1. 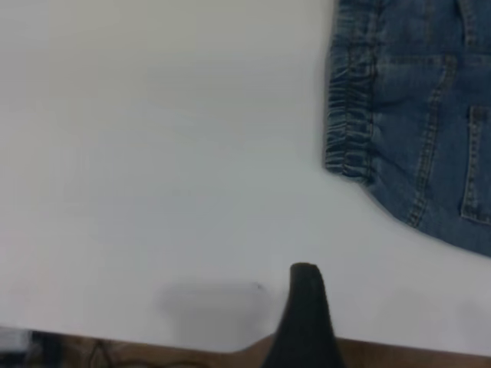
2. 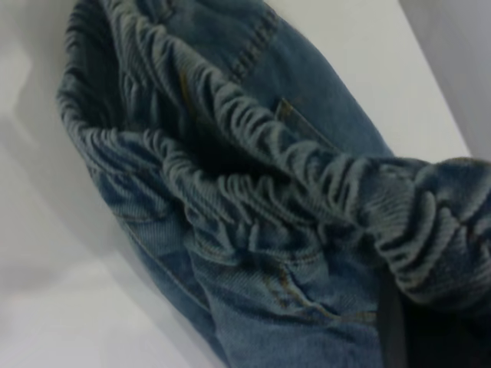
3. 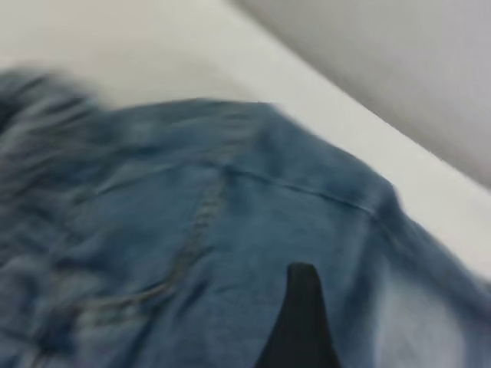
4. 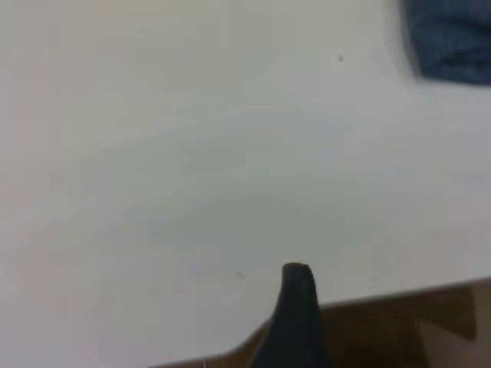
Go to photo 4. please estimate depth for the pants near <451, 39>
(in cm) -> 46.9 centimeters
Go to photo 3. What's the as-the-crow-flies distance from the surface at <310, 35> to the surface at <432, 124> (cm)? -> 17.5 centimeters
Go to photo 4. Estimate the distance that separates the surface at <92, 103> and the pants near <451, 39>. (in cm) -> 36.7 centimeters
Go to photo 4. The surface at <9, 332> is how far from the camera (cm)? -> 43.3 centimeters
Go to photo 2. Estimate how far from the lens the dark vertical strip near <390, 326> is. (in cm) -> 11.5 centimeters
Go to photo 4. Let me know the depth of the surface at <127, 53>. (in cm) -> 49.7 centimeters
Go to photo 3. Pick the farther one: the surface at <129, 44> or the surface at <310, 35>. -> the surface at <310, 35>
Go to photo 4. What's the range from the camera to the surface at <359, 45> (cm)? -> 48.4 centimeters
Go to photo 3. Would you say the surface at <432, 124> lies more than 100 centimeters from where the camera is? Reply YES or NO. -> NO
